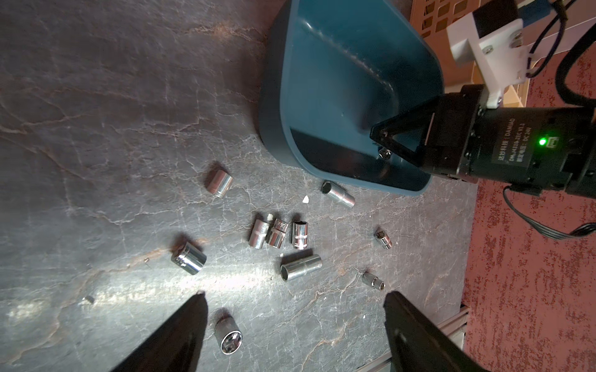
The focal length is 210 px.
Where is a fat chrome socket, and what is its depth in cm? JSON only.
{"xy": [299, 226], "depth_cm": 22.3}
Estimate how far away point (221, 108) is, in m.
0.181
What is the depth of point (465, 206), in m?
0.541
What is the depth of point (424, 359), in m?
0.068
